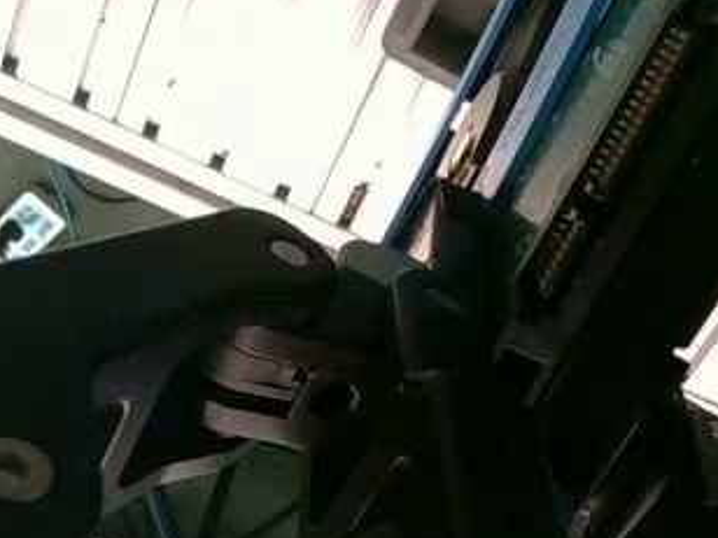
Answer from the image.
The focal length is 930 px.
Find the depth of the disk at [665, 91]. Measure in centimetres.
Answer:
I'd say 10.5 centimetres.
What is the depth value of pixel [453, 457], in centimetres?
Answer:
Looks like 8.6 centimetres.
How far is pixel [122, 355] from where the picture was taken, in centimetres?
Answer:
Looks like 9.0 centimetres.
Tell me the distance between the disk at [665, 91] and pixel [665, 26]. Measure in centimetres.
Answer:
It comes to 0.8 centimetres.
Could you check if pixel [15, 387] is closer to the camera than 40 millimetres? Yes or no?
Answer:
No.
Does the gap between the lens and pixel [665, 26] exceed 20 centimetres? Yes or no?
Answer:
No.
